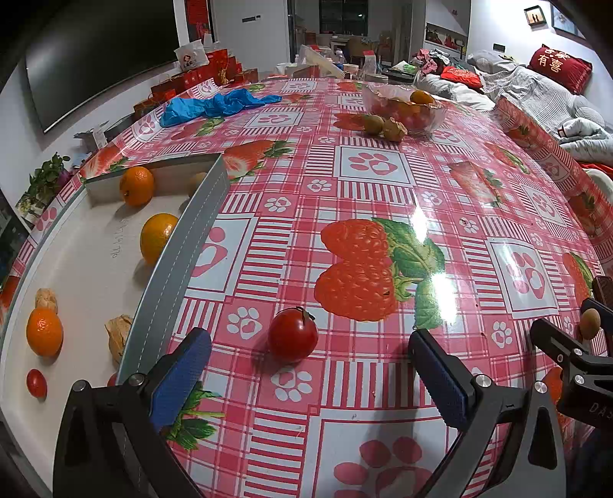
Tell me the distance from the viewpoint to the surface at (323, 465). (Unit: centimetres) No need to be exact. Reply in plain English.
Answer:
The surface at (323, 465) sits 8 cm from the camera.
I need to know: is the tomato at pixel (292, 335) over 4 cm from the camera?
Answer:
Yes
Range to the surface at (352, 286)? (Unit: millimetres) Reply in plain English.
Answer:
In this image, the depth of the surface at (352, 286) is roughly 133 mm.
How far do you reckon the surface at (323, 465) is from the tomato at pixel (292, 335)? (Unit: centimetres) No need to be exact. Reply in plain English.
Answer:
The actual distance between the surface at (323, 465) and the tomato at pixel (292, 335) is close to 7 cm.
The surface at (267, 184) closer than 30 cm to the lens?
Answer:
Yes
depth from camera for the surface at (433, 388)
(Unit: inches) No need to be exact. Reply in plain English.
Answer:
The distance from the camera to the surface at (433, 388) is 3 in.
